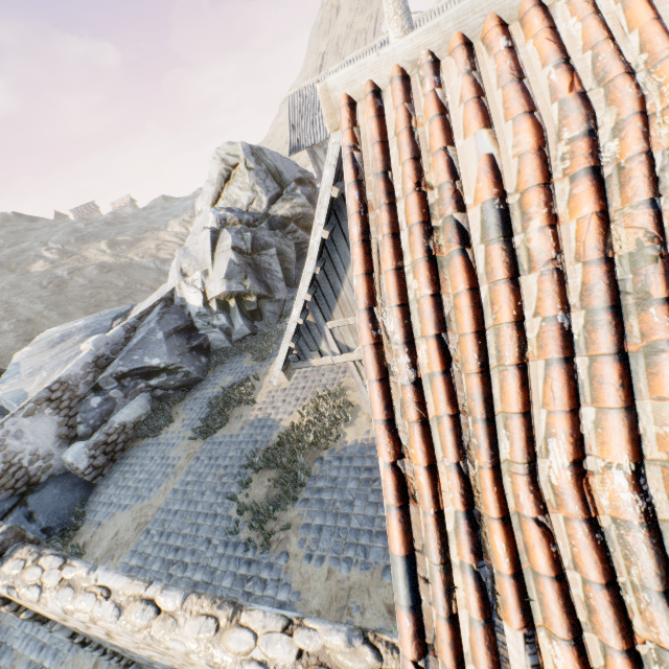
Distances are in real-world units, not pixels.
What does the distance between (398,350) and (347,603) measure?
5135 mm

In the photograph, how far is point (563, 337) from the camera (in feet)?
4.97

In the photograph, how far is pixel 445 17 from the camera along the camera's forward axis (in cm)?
198

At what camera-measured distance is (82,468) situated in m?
10.1

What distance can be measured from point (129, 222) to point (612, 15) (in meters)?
87.4

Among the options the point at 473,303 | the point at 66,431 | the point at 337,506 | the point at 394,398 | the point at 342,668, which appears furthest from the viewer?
the point at 66,431

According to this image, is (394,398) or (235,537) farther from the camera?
(235,537)

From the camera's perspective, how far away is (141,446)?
11.1 meters

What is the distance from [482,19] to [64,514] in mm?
12965

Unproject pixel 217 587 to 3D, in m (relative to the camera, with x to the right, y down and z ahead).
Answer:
(-2.12, 4.61, 6.09)

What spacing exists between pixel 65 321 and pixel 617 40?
46.1 metres

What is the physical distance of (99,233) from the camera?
63.2 meters

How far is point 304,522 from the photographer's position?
6484 millimetres

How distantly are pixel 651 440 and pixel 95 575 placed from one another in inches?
195

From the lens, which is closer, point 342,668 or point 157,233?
point 342,668

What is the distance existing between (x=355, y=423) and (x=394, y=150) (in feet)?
22.4

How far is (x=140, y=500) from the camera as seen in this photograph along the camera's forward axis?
8.90 meters

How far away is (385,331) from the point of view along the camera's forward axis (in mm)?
1973

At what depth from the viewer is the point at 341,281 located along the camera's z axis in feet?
13.8

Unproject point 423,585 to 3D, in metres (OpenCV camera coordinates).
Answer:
(0.45, 1.25, 1.67)

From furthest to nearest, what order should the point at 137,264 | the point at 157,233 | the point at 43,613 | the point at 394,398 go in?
1. the point at 157,233
2. the point at 137,264
3. the point at 43,613
4. the point at 394,398

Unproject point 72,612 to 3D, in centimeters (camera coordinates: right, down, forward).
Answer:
(-266, 282, 339)

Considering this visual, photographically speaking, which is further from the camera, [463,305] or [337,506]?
[337,506]
